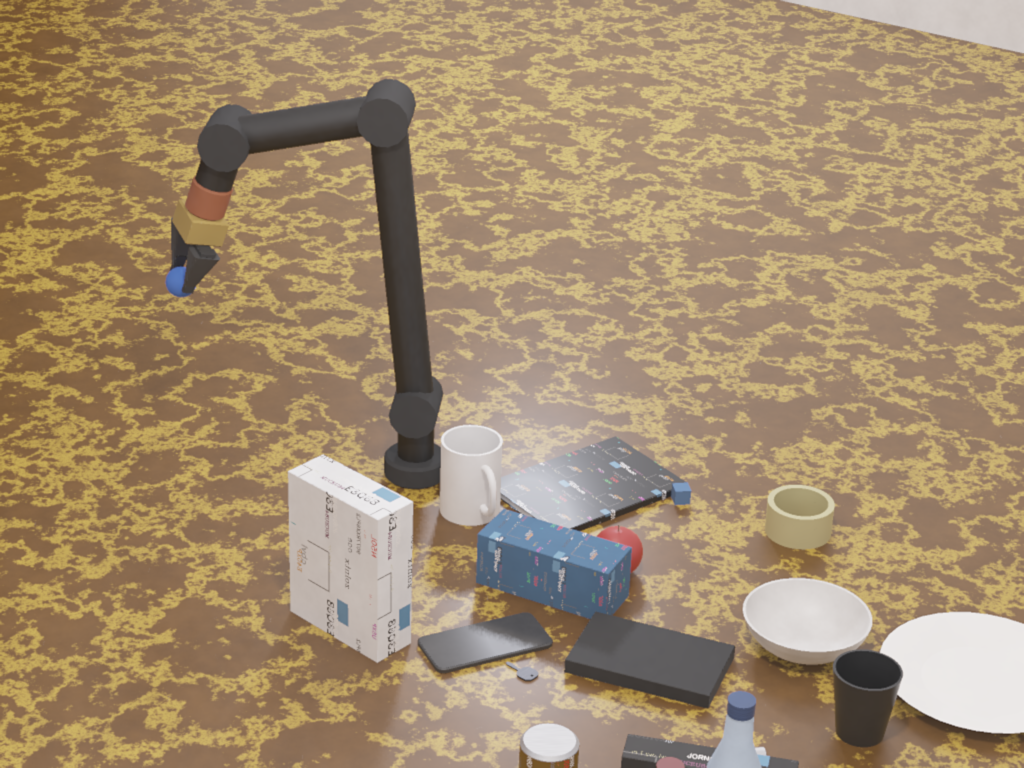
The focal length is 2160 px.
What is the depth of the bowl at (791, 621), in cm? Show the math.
Actual size ~ 16.0 cm
Edges: (745, 621), (871, 621)
Size in the image = 871 - 745 = 126 px
Depth = focal length * actual size / size in the image = 2160 * 16.0 / 126 = 274.3 cm
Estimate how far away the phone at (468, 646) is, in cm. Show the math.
Actual size ~ 16.1 cm
Edges: (426, 656), (544, 629)
Size in the image = sqrt((544 - 426)**2 + (656 - 629)**2) = 121 px
Depth = focal length * actual size / size in the image = 2160 * 16.1 / 121 = 287.4 cm
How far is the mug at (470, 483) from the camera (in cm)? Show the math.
Actual size ~ 13.9 cm
Edges: (469, 524), (472, 425)
Size in the image = sqrt((472 - 469)**2 + (524 - 425)**2) = 99 px
Depth = focal length * actual size / size in the image = 2160 * 13.9 / 99 = 303.3 cm
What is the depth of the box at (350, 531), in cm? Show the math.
Actual size ~ 22.8 cm
Edges: (350, 469), (350, 646)
Size in the image = 646 - 469 = 177 px
Depth = focal length * actual size / size in the image = 2160 * 22.8 / 177 = 278.2 cm
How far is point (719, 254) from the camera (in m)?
3.821
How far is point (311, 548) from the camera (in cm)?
272.4
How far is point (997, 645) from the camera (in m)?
2.778
